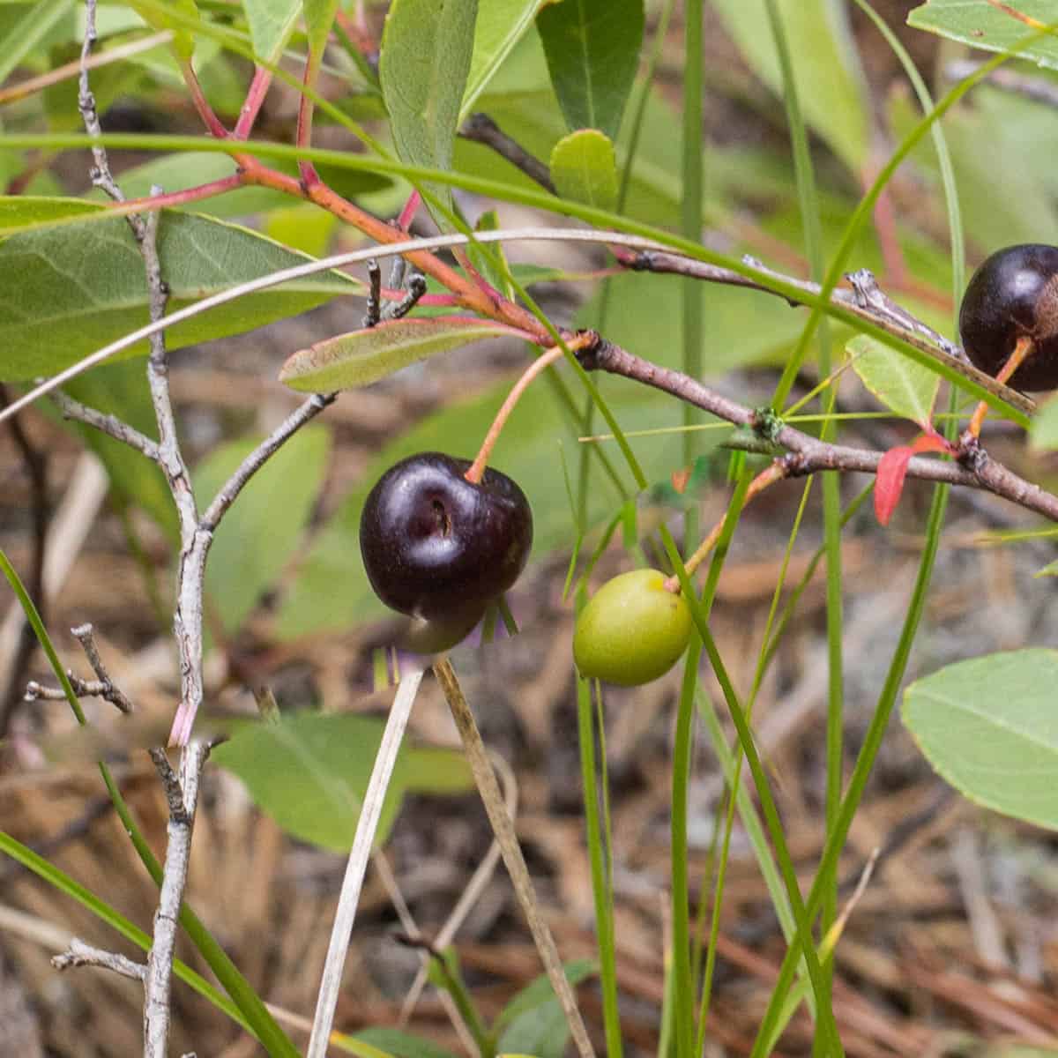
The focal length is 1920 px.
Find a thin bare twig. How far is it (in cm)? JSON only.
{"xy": [106, 424], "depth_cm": 15.9}
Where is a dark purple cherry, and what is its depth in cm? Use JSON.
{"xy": [443, 536], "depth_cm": 13.2}
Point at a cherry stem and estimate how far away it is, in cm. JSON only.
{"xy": [514, 398], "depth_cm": 13.6}
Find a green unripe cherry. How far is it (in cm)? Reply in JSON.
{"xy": [631, 629], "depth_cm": 13.2}
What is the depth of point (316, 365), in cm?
13.2
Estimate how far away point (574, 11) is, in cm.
16.9
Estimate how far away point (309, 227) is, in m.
0.24
